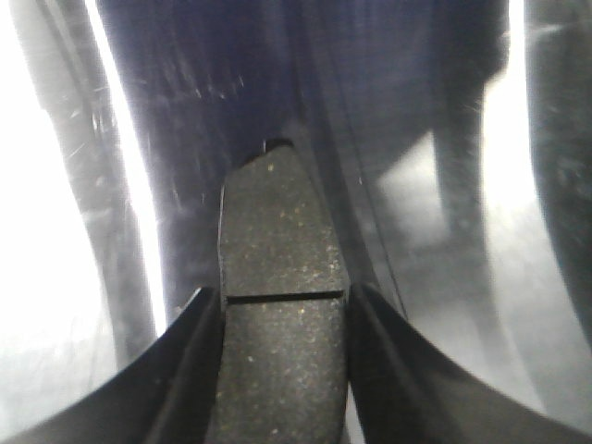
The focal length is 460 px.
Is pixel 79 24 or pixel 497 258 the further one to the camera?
pixel 79 24

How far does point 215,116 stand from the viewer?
25.0cm

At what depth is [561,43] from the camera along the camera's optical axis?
0.27 m

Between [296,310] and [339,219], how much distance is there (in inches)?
4.92

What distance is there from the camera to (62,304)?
226mm

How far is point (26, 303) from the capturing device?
0.23 meters

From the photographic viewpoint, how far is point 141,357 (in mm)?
82

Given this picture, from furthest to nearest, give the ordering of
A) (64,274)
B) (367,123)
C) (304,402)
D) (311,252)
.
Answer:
(367,123) > (64,274) > (311,252) > (304,402)

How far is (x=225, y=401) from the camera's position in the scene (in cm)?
10.6

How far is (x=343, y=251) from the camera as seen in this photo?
9.13 inches

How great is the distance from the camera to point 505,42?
265mm

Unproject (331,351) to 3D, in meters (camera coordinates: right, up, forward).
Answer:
(0.011, -0.036, 0.110)

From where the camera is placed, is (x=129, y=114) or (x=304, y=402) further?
(x=129, y=114)

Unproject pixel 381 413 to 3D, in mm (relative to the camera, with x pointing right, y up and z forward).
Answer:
(18, -40, 88)

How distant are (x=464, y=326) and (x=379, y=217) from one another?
66 mm

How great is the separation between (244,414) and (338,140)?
0.556 ft

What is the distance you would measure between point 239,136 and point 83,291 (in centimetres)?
11.1

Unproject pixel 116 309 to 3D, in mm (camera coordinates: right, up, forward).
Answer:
(-84, -52, 226)

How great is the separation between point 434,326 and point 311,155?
0.11 m

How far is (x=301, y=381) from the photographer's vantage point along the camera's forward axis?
0.11 m

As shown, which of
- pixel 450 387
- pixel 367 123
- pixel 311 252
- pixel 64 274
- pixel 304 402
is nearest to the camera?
pixel 450 387

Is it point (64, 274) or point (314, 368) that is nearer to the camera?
point (314, 368)

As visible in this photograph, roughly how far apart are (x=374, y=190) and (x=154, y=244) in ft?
0.39
